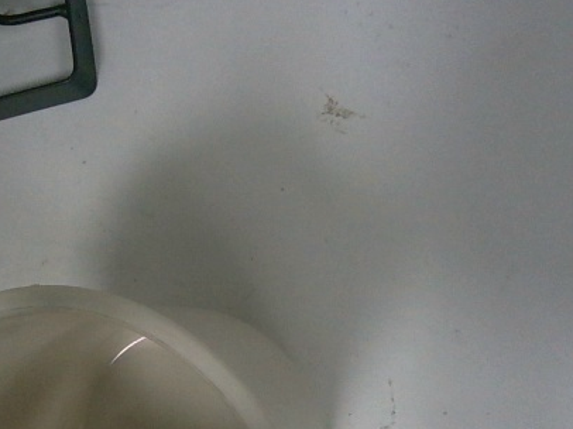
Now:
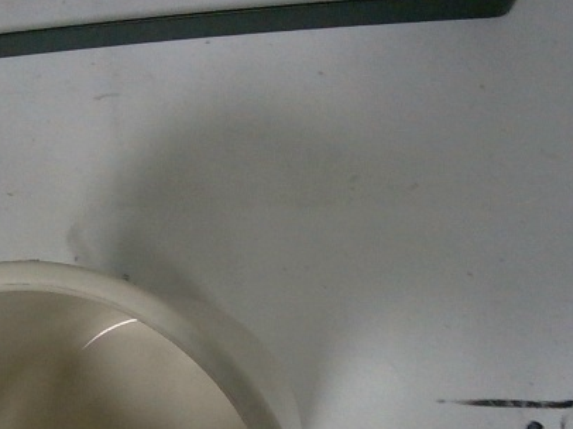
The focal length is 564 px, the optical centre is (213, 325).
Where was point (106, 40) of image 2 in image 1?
out of view
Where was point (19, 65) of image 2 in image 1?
out of view
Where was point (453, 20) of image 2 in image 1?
[55, 106]
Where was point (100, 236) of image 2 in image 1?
out of view
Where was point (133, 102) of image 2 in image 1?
out of view
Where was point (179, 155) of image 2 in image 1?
out of view
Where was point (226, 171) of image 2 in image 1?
out of view
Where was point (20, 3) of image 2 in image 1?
out of view
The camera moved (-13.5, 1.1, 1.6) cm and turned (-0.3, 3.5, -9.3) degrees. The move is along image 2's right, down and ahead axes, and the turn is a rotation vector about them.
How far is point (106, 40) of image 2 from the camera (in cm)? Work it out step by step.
Same point in image 1: out of view, so can't triangulate
Depth by eye ≈ 20.1 cm
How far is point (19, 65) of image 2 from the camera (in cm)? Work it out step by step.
Same point in image 1: out of view, so can't triangulate
Depth by eye ≈ 21.0 cm
